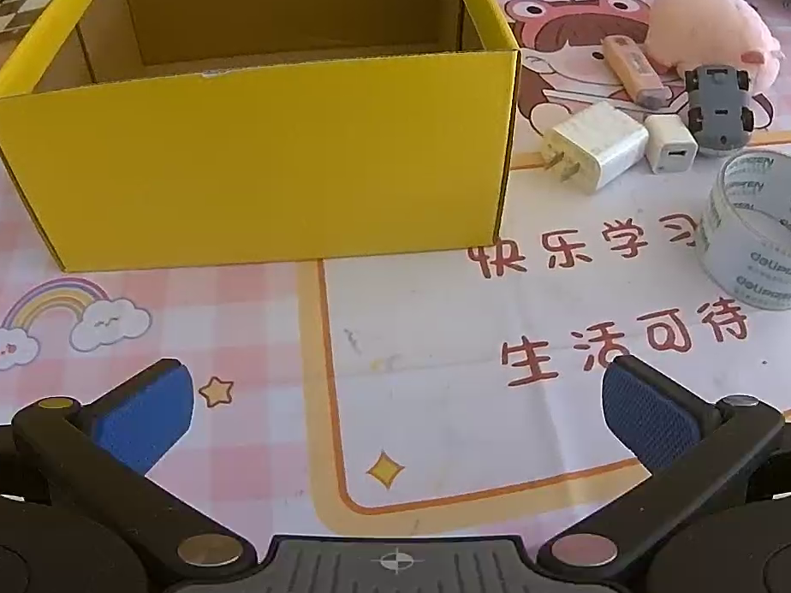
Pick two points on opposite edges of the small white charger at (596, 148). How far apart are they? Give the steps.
Physical span ≈ 4.5 cm
Opposite edges: (573, 114), (616, 176)
Span in pixels = √((616 - 573)² + (176 - 114)²) = 75 px
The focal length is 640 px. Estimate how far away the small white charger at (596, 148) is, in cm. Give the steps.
Depth = focal length · physical span / span in pixels = 640 · 4.5 / 75 = 38.4 cm
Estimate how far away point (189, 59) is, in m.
0.48
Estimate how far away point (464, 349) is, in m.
0.29
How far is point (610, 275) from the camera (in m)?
0.32
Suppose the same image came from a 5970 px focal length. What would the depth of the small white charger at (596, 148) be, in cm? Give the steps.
Depth = focal length · physical span / span in pixels = 5970 · 4.5 / 75 = 358.2 cm
